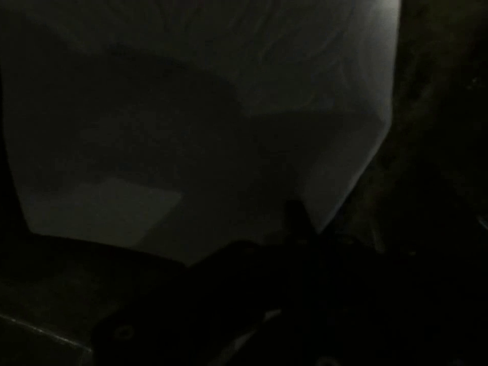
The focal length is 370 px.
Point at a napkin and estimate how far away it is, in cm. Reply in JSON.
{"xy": [194, 138], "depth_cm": 15.2}
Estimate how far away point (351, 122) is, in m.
0.138
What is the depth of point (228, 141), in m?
0.151
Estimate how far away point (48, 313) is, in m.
0.303
